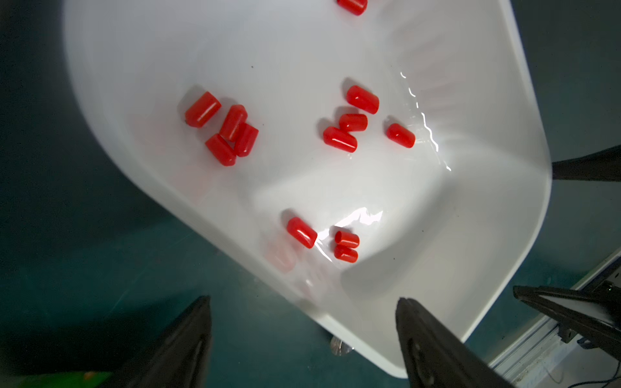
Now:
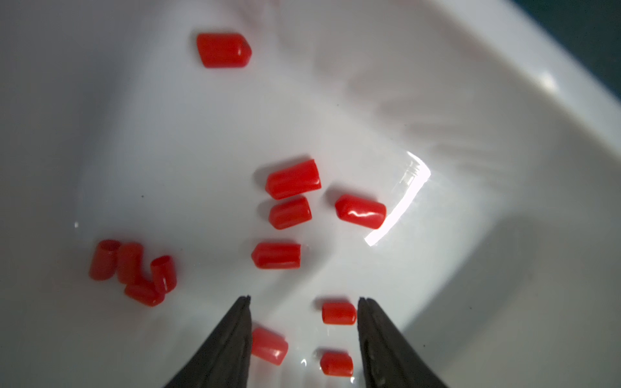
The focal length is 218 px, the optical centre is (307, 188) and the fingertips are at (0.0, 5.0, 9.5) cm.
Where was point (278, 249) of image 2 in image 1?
[343, 136]
